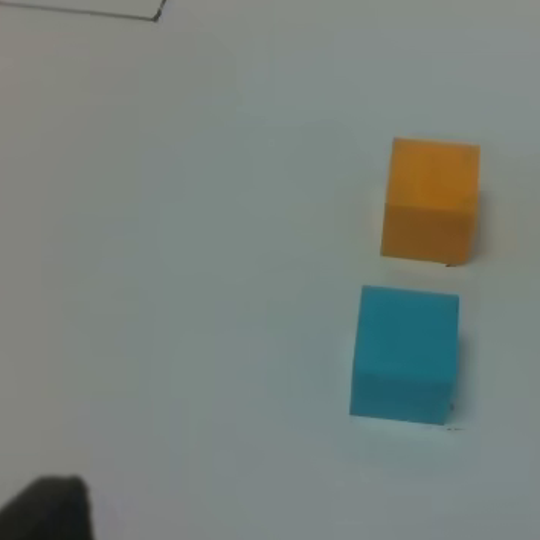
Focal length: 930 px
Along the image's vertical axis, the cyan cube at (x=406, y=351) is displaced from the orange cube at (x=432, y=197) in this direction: down.
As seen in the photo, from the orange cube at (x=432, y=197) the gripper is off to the left.
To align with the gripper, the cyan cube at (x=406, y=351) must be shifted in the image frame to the left.
